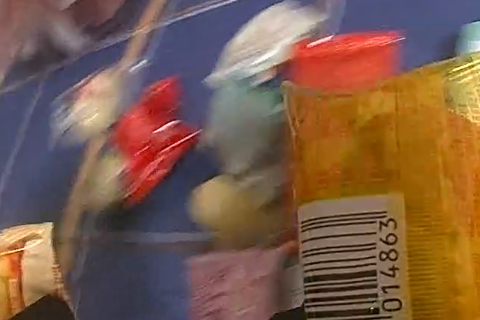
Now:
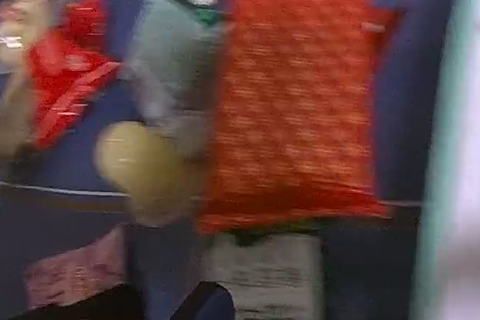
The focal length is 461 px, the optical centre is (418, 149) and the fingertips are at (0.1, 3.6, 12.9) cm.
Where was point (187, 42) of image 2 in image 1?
[256, 115]
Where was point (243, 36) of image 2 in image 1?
[306, 113]
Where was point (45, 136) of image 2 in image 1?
[134, 193]
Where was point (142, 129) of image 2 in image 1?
[225, 185]
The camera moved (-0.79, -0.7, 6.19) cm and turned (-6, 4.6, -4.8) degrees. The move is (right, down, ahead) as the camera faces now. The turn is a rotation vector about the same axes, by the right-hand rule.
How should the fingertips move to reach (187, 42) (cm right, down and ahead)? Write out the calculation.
Same point in image 1: (256, 115)
Lens distortion: too large to triangulate
Estimated depth ~ 17.3 cm
Right of the camera ~ -9.8 cm
Down from the camera ~ -4.5 cm
Offset = (right, down, depth) - fingertips = (-9.8, -4.5, 17.3) - (0.1, 3.6, 12.9) = (-9.9, -8.1, 4.4) cm
Is that point where the fingertips would close? no
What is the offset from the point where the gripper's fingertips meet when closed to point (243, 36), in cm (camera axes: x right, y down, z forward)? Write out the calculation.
Same point in image 1: (306, 113)
Lens distortion: too large to triangulate
Estimated depth ~ 16.2 cm
Right of the camera ~ -6.7 cm
Down from the camera ~ -4.3 cm
Offset = (right, down, depth) - fingertips = (-6.7, -4.3, 16.2) - (0.1, 3.6, 12.9) = (-6.8, -7.9, 3.3) cm
Is that point where the fingertips would close? no
